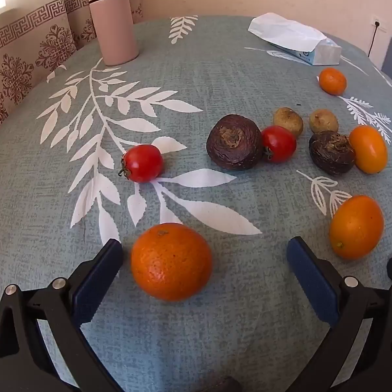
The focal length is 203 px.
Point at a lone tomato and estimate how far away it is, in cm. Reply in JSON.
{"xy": [142, 163], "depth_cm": 12.4}
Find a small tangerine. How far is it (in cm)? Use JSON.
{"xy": [333, 80], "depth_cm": 19.2}
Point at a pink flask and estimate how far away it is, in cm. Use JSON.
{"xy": [113, 21], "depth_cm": 21.0}
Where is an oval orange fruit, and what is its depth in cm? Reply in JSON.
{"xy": [368, 149], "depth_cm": 12.2}
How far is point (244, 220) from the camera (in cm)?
12.0
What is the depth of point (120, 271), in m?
0.101
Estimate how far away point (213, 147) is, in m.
0.135
